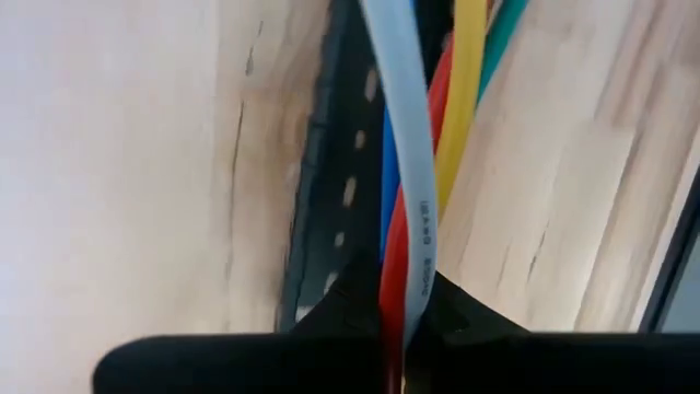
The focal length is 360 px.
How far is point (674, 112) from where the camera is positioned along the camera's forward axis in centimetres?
19.0

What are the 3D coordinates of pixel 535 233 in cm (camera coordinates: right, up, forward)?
(10.1, -1.8, 19.4)

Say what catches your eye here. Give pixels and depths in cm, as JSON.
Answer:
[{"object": "slotted strip", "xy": [327, 197], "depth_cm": 15.5}]

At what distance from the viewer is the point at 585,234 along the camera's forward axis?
0.20 meters

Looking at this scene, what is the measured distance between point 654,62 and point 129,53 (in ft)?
0.80

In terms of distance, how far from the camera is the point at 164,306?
162mm

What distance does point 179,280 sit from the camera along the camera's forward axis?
161 millimetres

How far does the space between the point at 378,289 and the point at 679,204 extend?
0.770ft

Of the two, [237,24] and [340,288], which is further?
[237,24]

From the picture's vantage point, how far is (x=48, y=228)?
0.469 feet

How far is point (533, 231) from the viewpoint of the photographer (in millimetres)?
193

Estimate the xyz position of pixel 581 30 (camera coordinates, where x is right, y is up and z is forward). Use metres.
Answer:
(0.109, 0.081, 0.166)

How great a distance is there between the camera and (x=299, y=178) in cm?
15.8

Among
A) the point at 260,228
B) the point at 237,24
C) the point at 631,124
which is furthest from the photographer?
the point at 631,124

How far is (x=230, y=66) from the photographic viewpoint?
0.460ft

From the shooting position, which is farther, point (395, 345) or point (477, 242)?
point (477, 242)

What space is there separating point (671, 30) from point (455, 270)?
6.38 inches

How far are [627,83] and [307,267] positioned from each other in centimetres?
18.6
